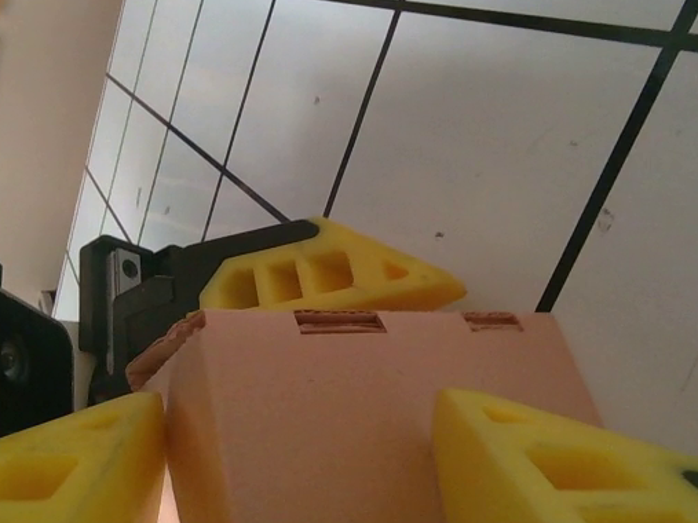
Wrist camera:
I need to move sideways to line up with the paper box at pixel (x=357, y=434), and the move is 1.0 cm to the right.
